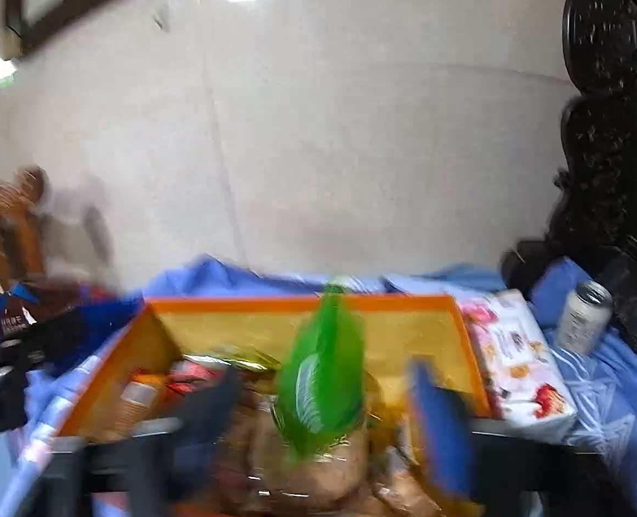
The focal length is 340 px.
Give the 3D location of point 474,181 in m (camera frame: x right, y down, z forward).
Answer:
(0.212, -0.108, 0.419)

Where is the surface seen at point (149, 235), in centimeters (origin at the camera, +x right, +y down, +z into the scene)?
(-29.1, -4.2, 52.8)

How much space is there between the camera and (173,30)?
0.360 metres

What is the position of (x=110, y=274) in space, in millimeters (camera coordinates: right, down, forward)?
(-417, 26, 582)

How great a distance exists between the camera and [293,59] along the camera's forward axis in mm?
374

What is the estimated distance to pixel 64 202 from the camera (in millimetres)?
516

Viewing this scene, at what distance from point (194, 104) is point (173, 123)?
4.4 cm

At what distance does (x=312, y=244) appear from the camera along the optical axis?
0.498 m

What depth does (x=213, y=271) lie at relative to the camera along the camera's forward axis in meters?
0.515

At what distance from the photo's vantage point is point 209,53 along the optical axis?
376mm

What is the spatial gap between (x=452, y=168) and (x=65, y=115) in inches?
25.24

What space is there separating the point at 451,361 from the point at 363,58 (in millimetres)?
360

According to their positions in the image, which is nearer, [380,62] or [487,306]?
[487,306]

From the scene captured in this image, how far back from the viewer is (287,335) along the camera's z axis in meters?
0.352

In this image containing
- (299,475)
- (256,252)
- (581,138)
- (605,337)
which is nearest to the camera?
(299,475)

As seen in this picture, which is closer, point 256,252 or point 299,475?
point 299,475

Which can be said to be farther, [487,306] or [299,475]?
[487,306]

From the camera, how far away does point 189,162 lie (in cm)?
45.7

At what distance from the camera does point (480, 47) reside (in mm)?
330

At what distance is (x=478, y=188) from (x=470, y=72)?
16.1 centimetres

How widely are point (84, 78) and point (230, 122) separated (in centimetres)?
29.2

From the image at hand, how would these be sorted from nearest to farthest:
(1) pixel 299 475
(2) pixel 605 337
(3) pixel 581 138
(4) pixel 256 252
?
(1) pixel 299 475 < (3) pixel 581 138 < (2) pixel 605 337 < (4) pixel 256 252

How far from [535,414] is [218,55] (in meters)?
0.529
